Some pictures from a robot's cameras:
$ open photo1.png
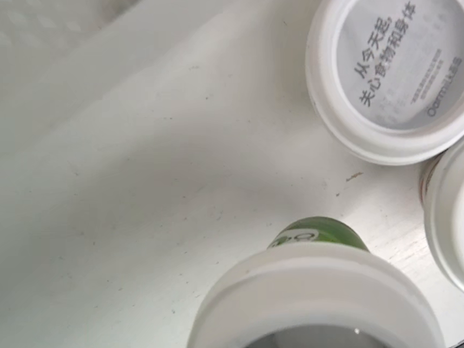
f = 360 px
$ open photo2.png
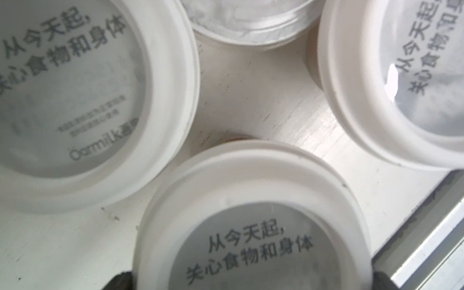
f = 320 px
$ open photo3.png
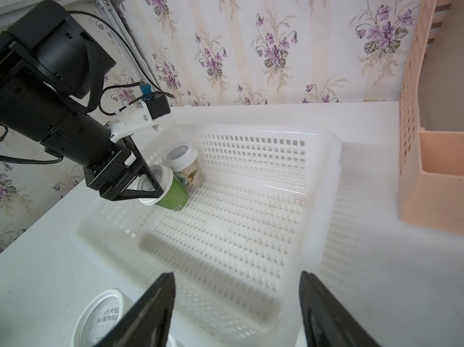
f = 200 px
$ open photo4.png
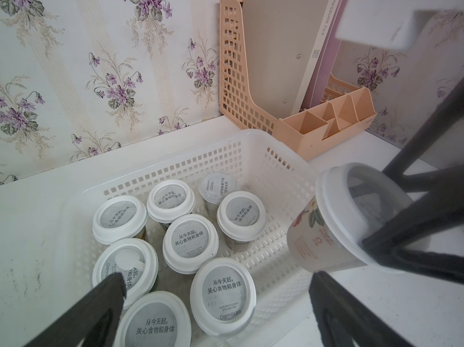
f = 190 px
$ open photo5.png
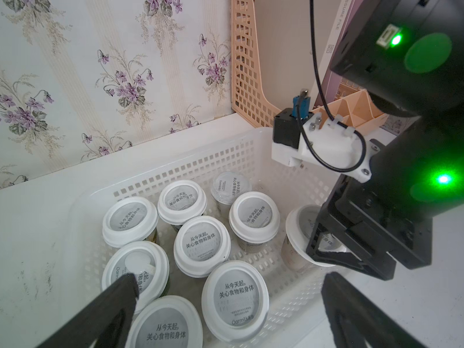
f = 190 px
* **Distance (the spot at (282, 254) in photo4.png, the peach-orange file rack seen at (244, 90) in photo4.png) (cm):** 37.7
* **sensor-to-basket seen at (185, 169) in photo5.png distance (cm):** 32.8
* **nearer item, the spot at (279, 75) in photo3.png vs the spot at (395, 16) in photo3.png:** spot at (395, 16) in photo3.png
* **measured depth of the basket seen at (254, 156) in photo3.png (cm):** 35.3
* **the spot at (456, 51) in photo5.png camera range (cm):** 8.9
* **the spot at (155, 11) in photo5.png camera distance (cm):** 41.5
